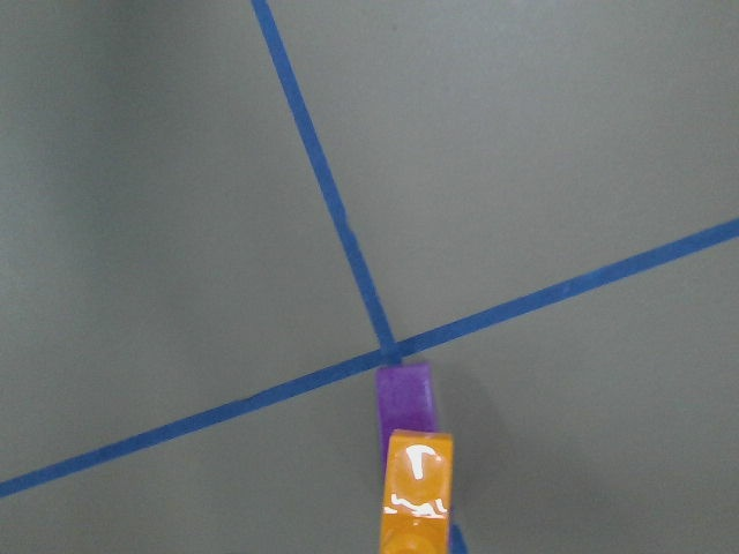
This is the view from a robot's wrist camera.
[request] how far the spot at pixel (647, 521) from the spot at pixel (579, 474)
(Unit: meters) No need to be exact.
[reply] 0.04m
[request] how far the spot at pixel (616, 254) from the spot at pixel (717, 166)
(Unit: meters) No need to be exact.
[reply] 0.07m
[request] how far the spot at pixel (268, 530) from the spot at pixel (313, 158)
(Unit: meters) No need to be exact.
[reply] 0.23m
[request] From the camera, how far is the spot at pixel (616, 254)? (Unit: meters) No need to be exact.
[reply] 0.31m
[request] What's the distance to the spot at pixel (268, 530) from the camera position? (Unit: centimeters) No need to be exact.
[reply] 33cm
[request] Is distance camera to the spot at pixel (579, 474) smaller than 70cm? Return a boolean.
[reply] true
